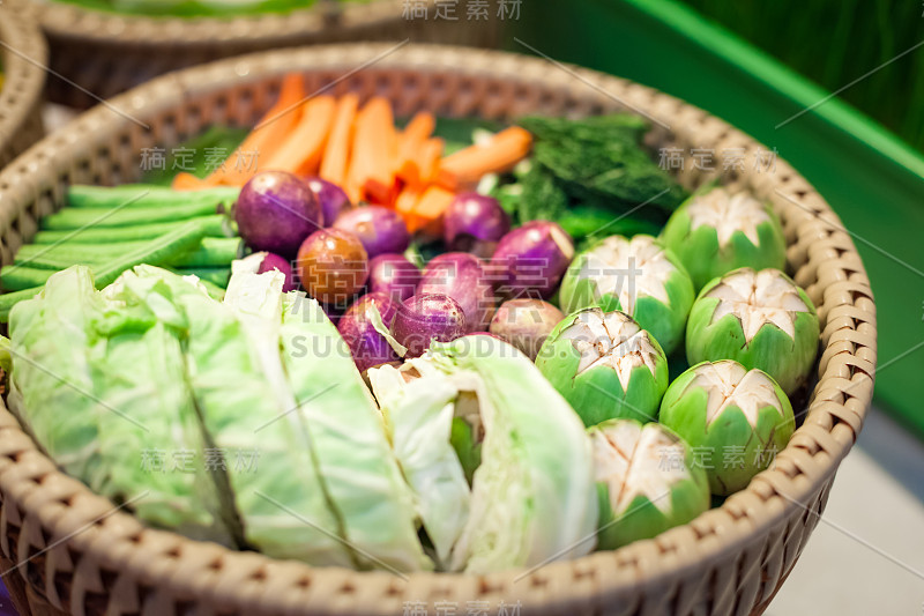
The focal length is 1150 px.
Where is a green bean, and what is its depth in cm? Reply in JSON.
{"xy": [111, 251], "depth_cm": 49.1}
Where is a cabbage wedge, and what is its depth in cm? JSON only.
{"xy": [248, 418], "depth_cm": 38.8}
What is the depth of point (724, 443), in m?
0.425
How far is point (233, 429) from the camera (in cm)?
38.8
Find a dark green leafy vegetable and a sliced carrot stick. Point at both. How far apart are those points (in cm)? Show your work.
Dark green leafy vegetable: at (593, 176), depth ≈ 56.0 cm
Sliced carrot stick: at (265, 134), depth ≈ 59.7 cm
Difference in the image plane ≈ 16.8 cm
Depth difference = 59.7 − 56.0 = 3.7 cm
Total distance = √(difference in the image plane² + depth difference²) = √(16.8² + 3.7²) = 17.2 cm
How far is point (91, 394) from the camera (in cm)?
39.6
